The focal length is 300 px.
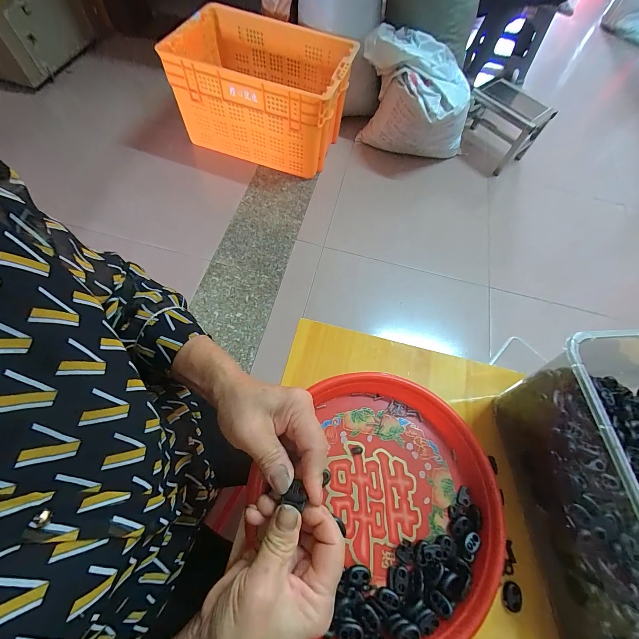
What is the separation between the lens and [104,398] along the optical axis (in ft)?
0.631

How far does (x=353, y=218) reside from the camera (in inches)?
56.05

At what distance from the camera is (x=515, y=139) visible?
1.327 m

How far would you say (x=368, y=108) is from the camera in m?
1.412

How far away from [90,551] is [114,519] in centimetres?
1.7

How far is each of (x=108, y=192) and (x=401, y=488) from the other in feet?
5.712

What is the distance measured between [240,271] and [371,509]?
2.845ft

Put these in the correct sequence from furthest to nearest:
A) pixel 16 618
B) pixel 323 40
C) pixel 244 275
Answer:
pixel 323 40, pixel 244 275, pixel 16 618

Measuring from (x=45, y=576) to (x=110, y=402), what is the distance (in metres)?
0.091

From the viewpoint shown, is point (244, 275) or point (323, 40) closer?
point (244, 275)

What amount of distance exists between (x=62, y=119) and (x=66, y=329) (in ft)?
5.799

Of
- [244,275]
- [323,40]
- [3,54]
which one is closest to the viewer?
[244,275]

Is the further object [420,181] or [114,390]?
[420,181]

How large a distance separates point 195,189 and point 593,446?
4.908 ft

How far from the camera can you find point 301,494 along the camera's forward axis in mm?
217

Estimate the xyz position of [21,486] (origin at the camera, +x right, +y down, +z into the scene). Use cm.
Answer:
(-16.1, 9.0, 16.0)

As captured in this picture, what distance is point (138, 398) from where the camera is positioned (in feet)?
0.700

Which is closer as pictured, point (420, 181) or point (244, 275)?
point (244, 275)

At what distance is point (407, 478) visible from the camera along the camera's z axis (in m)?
0.308

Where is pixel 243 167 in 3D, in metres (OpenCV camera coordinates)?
(-0.323, -0.642, 1.270)

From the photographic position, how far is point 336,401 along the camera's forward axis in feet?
1.109

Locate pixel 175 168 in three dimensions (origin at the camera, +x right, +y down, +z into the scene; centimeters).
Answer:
(-61.4, -64.5, 128.2)

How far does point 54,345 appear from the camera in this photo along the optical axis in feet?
0.580
